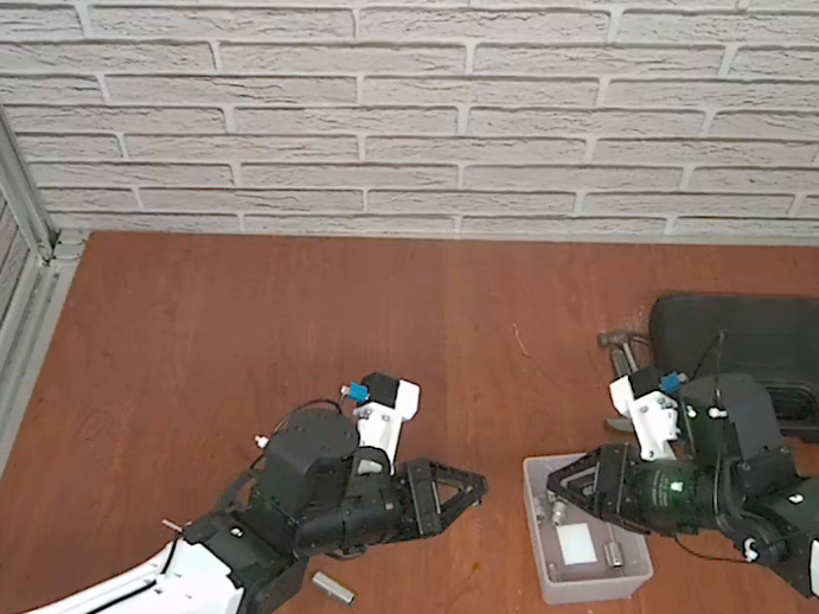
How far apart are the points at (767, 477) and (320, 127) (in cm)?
71.8
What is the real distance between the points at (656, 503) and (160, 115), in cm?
78.0
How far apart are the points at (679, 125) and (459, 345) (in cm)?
40.8
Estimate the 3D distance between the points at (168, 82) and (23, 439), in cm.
47.0
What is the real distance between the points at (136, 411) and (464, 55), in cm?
59.2
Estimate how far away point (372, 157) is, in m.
1.164
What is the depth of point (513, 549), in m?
0.935
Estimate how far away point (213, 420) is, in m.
1.044
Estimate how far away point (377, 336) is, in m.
1.128
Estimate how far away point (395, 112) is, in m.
1.109
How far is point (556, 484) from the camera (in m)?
0.808
